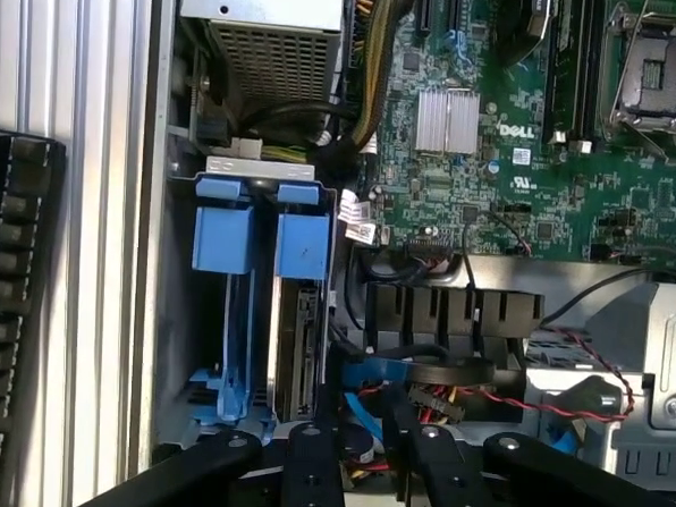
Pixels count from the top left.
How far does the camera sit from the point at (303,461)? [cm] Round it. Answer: 9 centimetres, roughly.
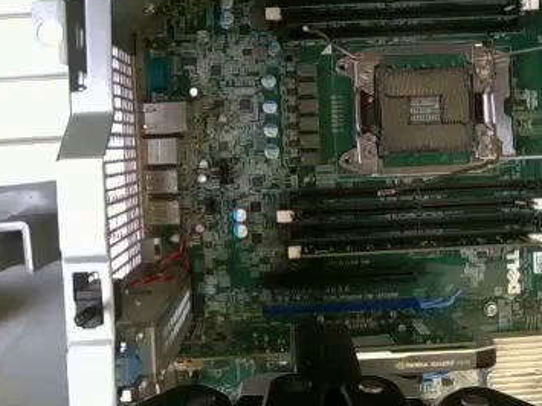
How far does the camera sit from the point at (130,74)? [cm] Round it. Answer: 30 centimetres, roughly.
